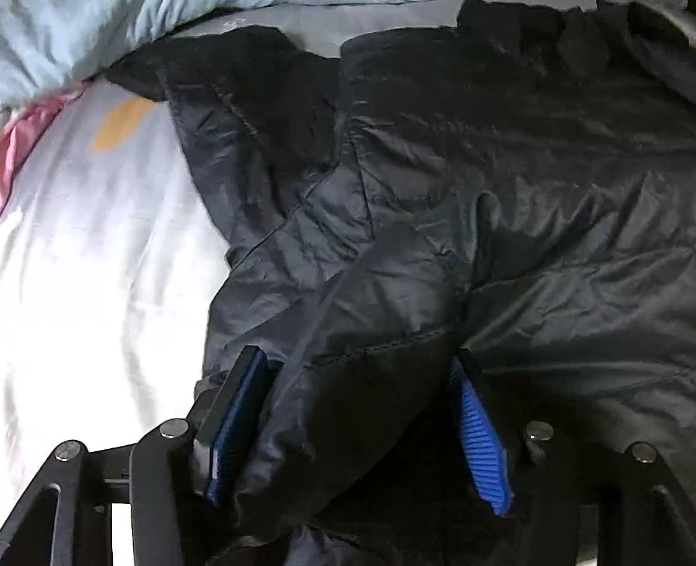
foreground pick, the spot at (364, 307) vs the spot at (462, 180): the spot at (364, 307)
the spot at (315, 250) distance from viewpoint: 16.7 cm
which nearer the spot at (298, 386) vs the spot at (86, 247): the spot at (298, 386)
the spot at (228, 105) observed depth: 25.1 cm
